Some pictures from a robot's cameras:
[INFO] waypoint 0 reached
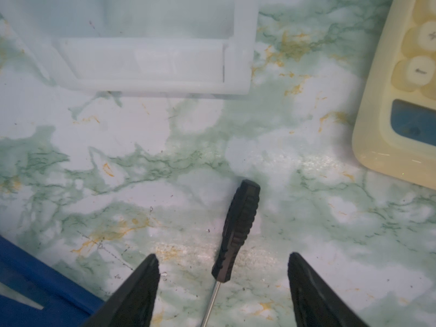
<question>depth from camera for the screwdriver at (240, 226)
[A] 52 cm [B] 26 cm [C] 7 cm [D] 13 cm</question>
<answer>D</answer>
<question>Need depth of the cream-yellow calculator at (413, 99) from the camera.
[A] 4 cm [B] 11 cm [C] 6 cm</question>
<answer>B</answer>
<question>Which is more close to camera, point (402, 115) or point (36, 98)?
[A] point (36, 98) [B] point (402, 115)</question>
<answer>B</answer>
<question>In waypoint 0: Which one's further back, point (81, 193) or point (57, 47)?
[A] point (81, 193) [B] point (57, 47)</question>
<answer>A</answer>
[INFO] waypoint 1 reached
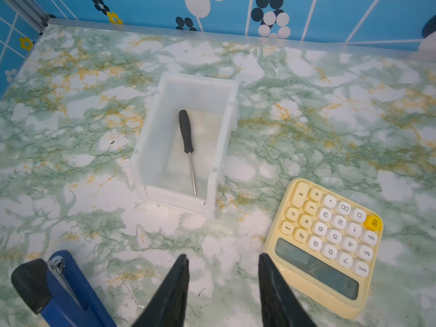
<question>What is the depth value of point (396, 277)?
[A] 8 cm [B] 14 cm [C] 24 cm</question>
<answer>C</answer>
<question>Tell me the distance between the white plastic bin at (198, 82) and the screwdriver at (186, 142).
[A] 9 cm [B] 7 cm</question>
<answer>A</answer>
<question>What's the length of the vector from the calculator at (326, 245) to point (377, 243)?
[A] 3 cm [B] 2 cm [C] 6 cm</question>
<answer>C</answer>
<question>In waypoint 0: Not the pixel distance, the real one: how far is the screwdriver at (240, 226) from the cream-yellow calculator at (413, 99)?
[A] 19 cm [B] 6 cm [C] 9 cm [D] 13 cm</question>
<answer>D</answer>
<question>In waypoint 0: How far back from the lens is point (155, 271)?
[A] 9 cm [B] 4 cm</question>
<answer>A</answer>
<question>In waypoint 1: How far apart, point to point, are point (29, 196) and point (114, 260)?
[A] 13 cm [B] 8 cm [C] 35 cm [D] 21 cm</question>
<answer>D</answer>
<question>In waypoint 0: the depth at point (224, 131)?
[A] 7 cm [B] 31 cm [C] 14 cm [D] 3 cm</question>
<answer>C</answer>
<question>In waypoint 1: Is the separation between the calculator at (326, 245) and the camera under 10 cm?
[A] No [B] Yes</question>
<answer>A</answer>
